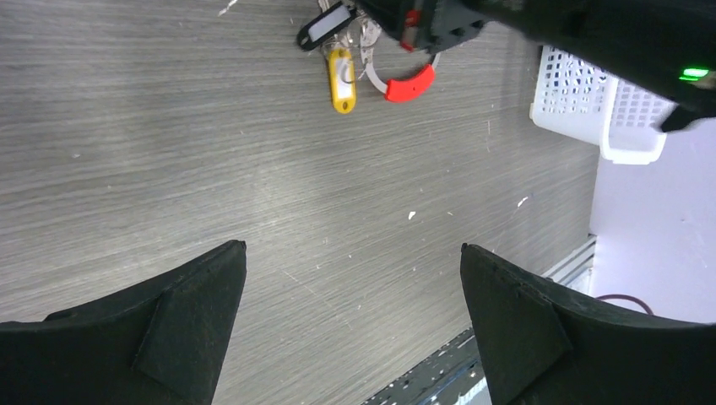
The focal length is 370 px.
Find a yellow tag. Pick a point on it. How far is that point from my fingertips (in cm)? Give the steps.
Where the fingertips would meet: at (351, 248), depth ≈ 14.9 cm
Yellow tag: at (341, 73), depth ≈ 27.8 cm
Ahead = object depth − fingertip depth = 27.8 − 14.9 = 12.9 cm
Right of the fingertips ≈ -1.0 cm
Down from the fingertips ≈ -11.8 cm
Total distance = √(ahead² + right² + down²) = √(12.9² + (-1.0)² + (-11.8)²) = 17.5 cm
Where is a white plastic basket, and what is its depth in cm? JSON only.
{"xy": [593, 107], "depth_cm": 39.4}
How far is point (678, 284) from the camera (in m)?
0.665
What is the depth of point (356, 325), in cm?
35.5
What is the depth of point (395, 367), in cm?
40.9
